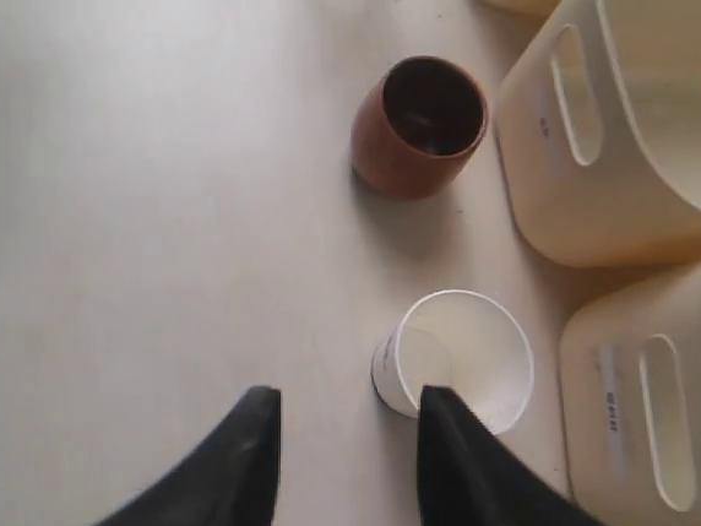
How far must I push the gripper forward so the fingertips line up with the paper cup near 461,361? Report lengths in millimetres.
About 219 mm
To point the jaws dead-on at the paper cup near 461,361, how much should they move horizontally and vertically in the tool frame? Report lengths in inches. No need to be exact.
3 in to the right / 4 in down
